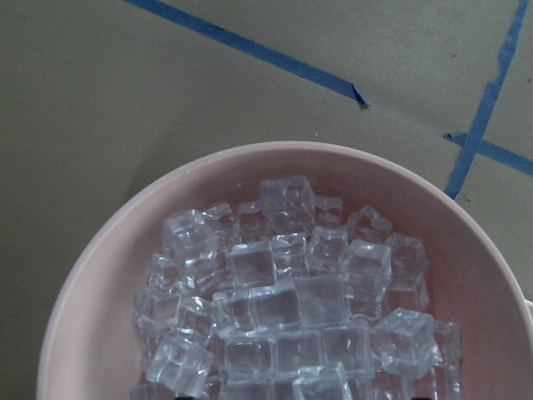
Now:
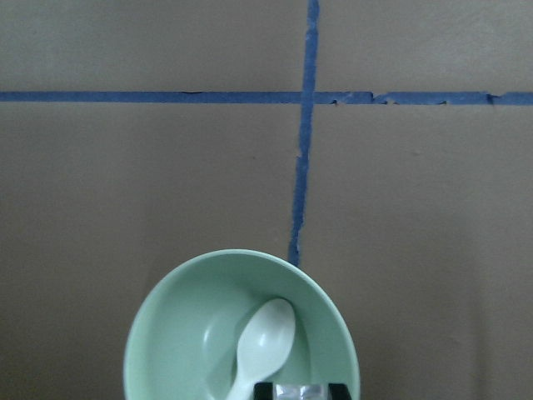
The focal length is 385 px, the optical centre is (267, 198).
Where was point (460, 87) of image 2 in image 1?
out of view
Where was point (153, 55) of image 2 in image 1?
out of view
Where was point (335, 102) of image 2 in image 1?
out of view
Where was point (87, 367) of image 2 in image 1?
out of view
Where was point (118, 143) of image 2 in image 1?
out of view
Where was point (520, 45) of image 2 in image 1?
out of view
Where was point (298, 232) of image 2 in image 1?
out of view
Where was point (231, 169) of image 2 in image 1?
out of view
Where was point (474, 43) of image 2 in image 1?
out of view
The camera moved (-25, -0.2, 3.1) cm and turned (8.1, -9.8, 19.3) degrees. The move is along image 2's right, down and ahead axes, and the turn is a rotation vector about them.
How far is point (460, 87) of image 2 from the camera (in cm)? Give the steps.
Match in image 1: out of view, so can't triangulate
Estimated depth ≈ 27.6 cm
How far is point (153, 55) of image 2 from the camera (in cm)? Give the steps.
Match in image 1: out of view, so can't triangulate
Estimated depth ≈ 33.4 cm
